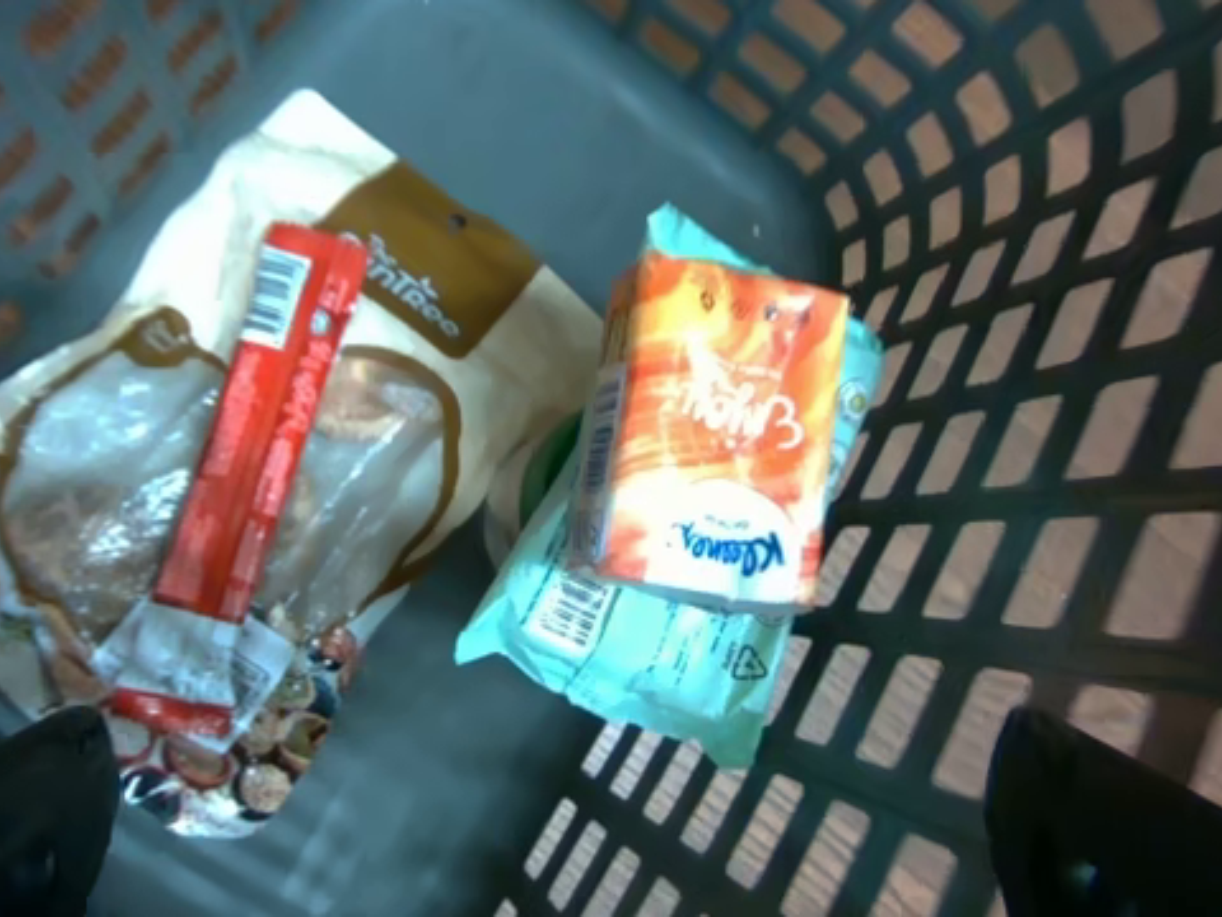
Horizontal move in the image needed to bring the orange packet at <701, 500> to the red stick packet at <174, 686>: left.
Measured against the beige-and-brown Pantree snack bag at <44, 482>, the orange packet at <701, 500> falls to the right in the image.
